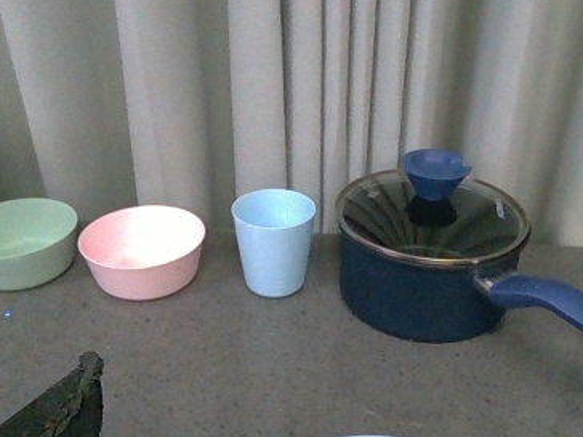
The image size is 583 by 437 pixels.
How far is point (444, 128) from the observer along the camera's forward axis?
0.66 meters

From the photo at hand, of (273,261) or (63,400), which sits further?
(273,261)

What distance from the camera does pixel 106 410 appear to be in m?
0.47

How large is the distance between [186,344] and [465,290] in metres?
0.24

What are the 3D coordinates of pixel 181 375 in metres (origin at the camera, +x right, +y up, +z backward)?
(-0.087, -0.125, -0.506)

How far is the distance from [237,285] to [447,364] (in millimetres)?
215

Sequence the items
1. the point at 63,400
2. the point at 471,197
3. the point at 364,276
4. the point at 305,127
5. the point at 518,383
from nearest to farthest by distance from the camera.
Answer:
the point at 63,400 → the point at 518,383 → the point at 364,276 → the point at 471,197 → the point at 305,127

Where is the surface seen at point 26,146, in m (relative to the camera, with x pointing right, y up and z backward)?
(-0.298, 0.081, -0.727)

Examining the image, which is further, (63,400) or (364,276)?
(364,276)

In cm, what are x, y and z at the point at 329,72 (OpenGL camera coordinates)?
(3.6, 13.7, -60.4)

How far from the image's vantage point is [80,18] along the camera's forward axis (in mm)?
647

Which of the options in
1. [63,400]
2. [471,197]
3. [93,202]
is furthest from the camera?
[93,202]

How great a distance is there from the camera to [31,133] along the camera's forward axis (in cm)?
68.7

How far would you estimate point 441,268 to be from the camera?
49.6 cm

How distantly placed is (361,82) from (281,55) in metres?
0.08

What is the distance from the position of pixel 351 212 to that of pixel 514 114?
0.20 metres

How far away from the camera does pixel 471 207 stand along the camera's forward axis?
0.58m

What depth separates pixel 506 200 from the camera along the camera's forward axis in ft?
1.89

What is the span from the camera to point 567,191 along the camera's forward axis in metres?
0.67

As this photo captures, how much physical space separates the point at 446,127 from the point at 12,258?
0.44m

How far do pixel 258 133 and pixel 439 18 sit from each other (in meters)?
0.20

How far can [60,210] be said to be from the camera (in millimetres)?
682

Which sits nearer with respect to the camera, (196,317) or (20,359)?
(20,359)
